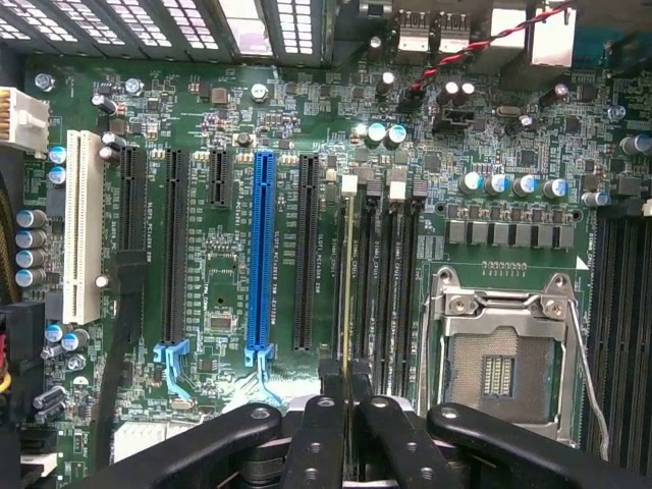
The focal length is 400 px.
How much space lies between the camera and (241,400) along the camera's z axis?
0.635ft

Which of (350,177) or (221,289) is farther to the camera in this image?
(221,289)

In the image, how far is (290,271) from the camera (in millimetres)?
191

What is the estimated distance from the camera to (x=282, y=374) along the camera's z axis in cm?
19.3

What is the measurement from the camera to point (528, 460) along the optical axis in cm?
8.3

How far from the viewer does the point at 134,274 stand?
0.169 metres

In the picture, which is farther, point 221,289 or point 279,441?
point 221,289

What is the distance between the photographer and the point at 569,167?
0.191 metres

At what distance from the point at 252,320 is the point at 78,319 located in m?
0.076

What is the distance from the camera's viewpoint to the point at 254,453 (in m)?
0.093

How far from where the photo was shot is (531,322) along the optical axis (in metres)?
0.188

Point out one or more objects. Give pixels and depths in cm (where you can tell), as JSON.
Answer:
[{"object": "processor socket", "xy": [504, 357], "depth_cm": 19.1}, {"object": "ram", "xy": [348, 286]}]

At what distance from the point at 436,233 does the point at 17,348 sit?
19.4 centimetres

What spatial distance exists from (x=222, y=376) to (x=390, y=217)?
0.110 meters

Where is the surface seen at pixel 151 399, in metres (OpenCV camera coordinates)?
(-0.084, 0.073, 0.193)

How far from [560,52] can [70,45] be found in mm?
209

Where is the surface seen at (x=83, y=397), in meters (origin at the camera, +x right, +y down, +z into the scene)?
(-0.118, 0.072, 0.193)

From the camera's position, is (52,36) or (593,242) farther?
(593,242)
